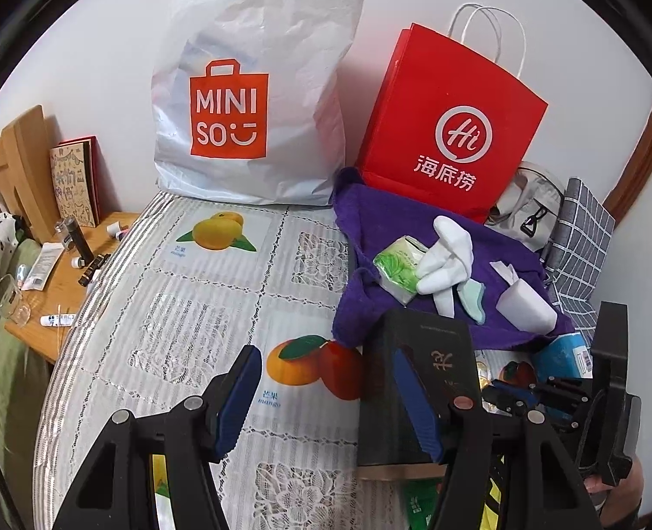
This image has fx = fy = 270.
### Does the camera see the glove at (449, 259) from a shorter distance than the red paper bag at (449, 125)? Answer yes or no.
Yes.

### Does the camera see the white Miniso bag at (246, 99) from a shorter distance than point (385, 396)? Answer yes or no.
No.

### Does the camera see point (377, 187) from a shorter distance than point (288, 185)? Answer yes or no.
No.

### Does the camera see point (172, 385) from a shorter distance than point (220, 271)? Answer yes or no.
Yes.

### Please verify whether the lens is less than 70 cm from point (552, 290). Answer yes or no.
Yes.

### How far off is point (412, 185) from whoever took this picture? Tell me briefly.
Point (412, 185) sits about 35.7 cm away.

